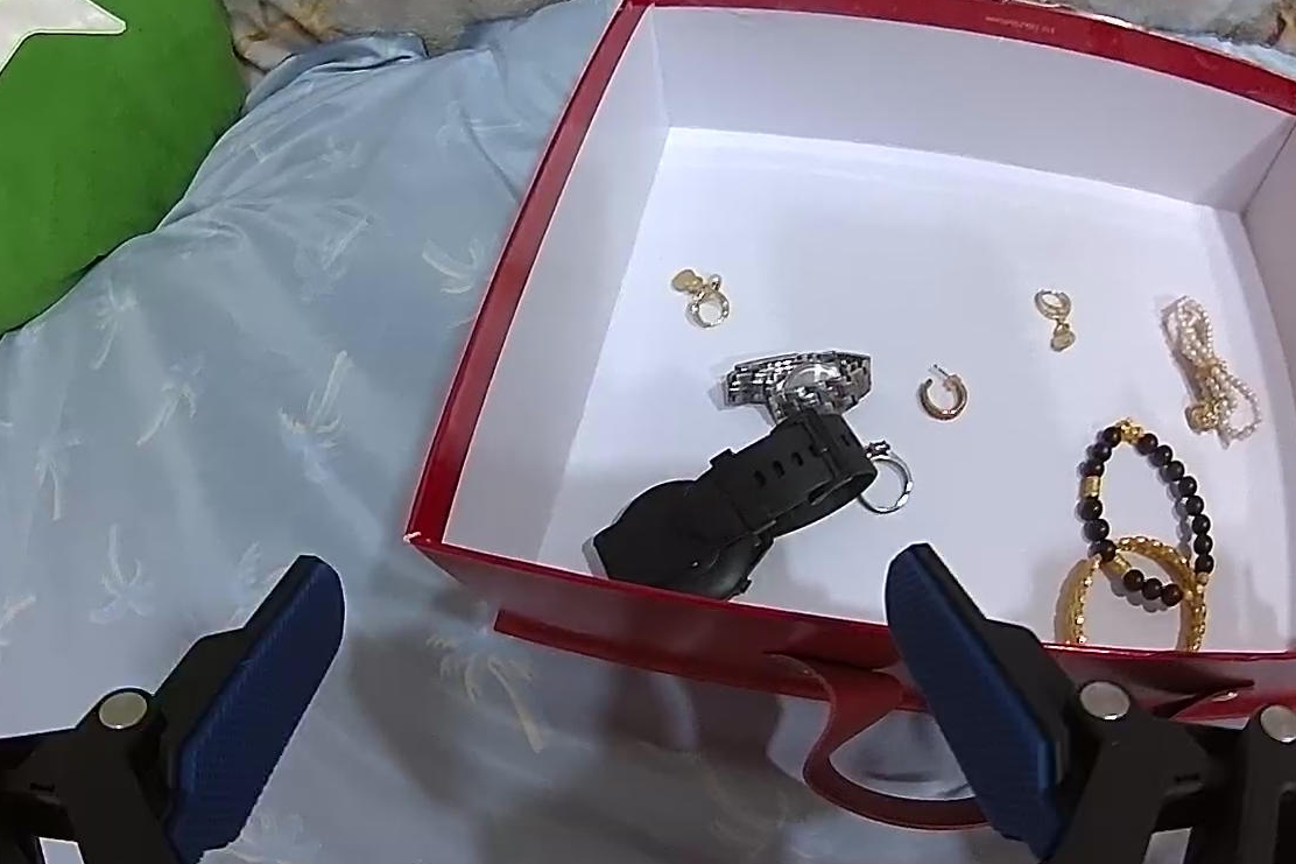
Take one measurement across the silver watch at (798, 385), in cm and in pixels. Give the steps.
Real size ≈ 5.3 cm
Opposite edges: (724, 393), (870, 378)
Size in pixels = √((870 - 724)² + (393 - 378)²) = 147 px
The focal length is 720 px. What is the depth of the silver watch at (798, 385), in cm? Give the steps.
Distance = focal length · real size / size in pixels = 720 · 5.3 / 147 = 26.0 cm
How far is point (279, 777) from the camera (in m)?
0.20
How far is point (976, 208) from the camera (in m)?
0.29
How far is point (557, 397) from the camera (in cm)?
23.9
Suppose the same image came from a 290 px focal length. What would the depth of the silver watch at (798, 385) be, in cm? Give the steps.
Distance = focal length · real size / size in pixels = 290 · 5.3 / 147 = 10.5 cm
